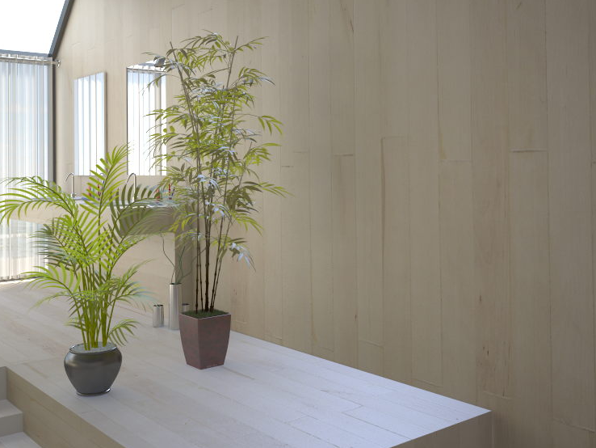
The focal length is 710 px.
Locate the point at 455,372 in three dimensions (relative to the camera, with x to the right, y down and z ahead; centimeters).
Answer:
(70, 65, 322)

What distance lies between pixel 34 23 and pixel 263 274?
13794mm

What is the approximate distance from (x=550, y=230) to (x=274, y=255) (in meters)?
1.82

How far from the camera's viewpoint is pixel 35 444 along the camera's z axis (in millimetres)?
3497

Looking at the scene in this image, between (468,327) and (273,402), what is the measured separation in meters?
0.91

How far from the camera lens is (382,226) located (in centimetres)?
352

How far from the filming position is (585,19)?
103 inches

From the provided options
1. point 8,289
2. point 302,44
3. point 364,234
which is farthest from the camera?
point 8,289

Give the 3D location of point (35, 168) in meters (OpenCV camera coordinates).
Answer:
(-2.46, -0.52, 6.70)

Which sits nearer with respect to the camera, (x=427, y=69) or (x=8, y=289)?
(x=427, y=69)

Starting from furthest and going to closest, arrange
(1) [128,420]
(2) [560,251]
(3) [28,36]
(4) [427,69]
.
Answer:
1. (3) [28,36]
2. (4) [427,69]
3. (1) [128,420]
4. (2) [560,251]

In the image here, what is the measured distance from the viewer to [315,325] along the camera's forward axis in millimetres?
3969

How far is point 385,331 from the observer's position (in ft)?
11.6

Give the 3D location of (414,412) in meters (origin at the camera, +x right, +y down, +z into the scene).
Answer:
(0.49, 0.78, 3.07)

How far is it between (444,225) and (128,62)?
3392 mm

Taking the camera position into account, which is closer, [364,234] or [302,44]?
[364,234]

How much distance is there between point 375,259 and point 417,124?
714 millimetres

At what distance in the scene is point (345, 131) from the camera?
368 centimetres

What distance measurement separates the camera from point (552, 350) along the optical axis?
9.31 ft

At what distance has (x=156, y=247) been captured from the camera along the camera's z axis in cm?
509

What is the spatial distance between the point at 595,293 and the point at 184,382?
1918 millimetres

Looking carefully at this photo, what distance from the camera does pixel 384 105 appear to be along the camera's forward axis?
3456 mm

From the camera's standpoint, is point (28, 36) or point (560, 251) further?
point (28, 36)
